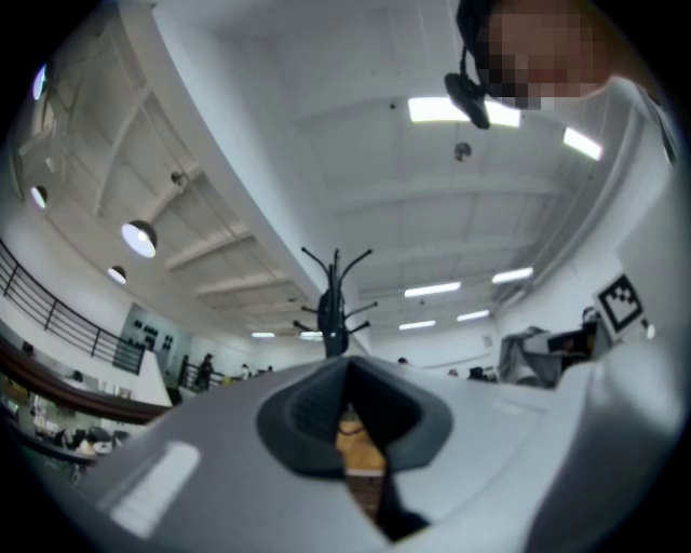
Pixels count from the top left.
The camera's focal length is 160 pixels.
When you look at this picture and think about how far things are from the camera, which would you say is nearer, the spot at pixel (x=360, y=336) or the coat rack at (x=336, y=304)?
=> The coat rack at (x=336, y=304)
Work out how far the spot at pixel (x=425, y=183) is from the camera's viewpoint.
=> Approximately 2.27 m
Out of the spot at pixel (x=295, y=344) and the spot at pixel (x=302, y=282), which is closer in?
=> The spot at pixel (x=302, y=282)
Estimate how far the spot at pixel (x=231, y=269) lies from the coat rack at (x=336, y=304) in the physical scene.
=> Approximately 4.59 m
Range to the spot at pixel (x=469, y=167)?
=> Approximately 1.95 m
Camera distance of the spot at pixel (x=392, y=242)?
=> Approximately 3.38 m
